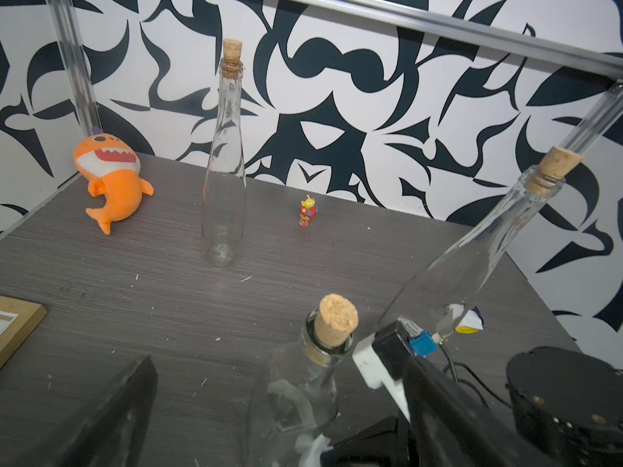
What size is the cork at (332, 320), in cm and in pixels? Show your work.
Real size: about 2.6 cm
Edges: (318, 339), (348, 301)
Apparent size = sqrt((348 - 318)^2 + (339 - 301)^2) = 48 px
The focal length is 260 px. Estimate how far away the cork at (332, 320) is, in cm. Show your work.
Depth = focal length * real size / apparent size = 260 * 2.6 / 48 = 14.1 cm
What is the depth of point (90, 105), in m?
0.657
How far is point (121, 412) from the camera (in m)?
0.078
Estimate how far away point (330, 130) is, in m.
0.664
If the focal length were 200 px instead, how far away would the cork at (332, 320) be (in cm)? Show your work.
Depth = focal length * real size / apparent size = 200 * 2.6 / 48 = 10.8 cm
